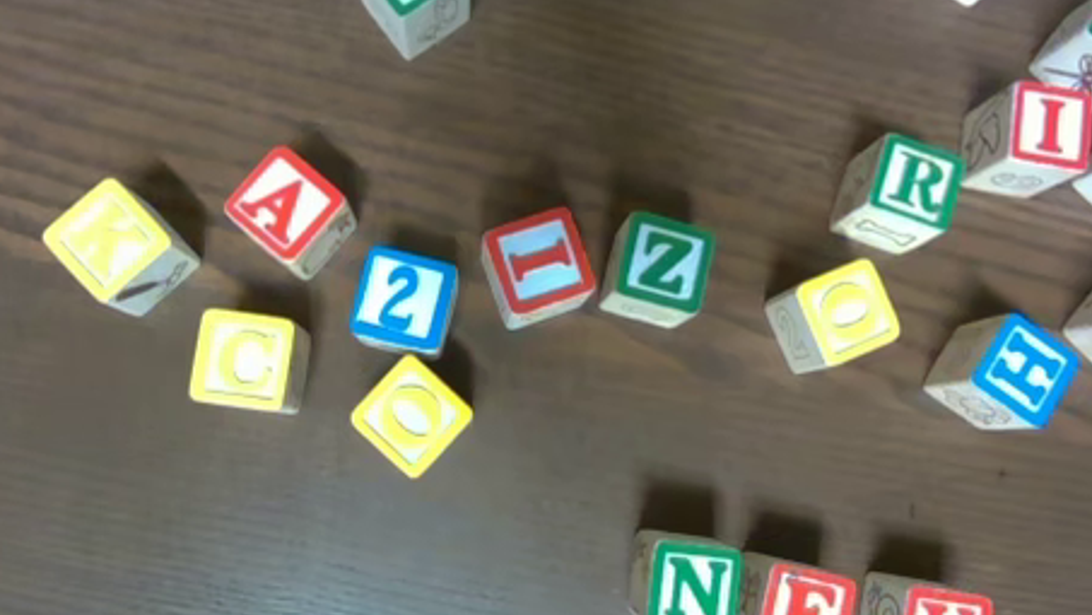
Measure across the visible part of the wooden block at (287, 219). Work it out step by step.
Physical size ≈ 3.0 cm
Opposite edges: (262, 248), (322, 179)
Size in pixels = sqrt((322 - 262)^2 + (248 - 179)^2) = 91 px
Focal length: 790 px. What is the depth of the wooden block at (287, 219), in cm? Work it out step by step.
Depth = focal length * physical size / size in pixels = 790 * 3.0 / 91 = 26.0 cm
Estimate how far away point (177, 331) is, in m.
0.279
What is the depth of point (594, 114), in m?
0.295
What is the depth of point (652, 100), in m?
0.297
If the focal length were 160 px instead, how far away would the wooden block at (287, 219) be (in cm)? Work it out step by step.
Depth = focal length * physical size / size in pixels = 160 * 3.0 / 91 = 5.3 cm
